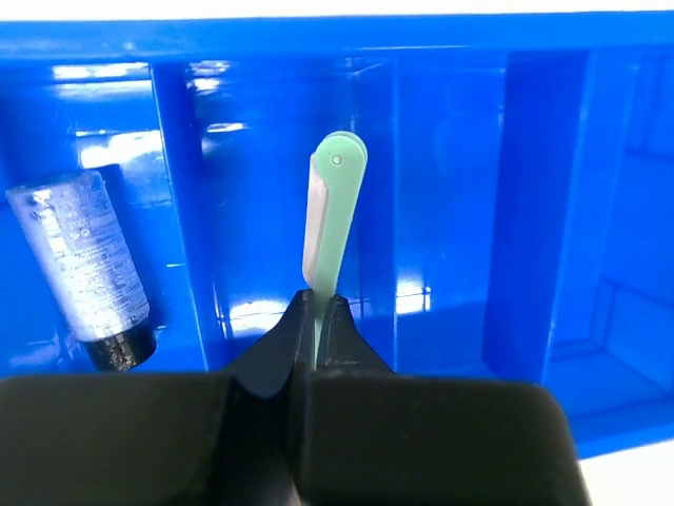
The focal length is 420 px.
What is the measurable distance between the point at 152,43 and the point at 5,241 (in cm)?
11.7

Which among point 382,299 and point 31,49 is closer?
point 31,49

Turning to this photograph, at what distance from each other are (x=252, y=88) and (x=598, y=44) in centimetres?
13.8

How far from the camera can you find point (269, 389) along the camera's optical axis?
2.61 inches

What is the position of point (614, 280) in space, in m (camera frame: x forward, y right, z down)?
(0.257, 0.174, 0.015)

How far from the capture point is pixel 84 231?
0.545 feet

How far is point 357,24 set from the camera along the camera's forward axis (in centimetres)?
11.6

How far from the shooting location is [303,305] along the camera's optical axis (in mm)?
129

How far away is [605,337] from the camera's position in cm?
27.0

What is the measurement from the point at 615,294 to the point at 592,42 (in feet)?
0.591

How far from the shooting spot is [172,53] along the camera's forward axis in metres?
0.110

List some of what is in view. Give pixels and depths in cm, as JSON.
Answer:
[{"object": "blue tray", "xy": [421, 36], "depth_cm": 12.1}]

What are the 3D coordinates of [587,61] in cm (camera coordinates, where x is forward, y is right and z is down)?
(17.0, 10.4, -8.1)

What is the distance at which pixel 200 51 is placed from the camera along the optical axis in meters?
0.111

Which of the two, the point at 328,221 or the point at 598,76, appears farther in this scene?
the point at 598,76

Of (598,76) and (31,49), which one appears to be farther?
(598,76)

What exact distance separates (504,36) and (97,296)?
0.599 ft

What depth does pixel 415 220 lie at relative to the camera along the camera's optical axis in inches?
9.13
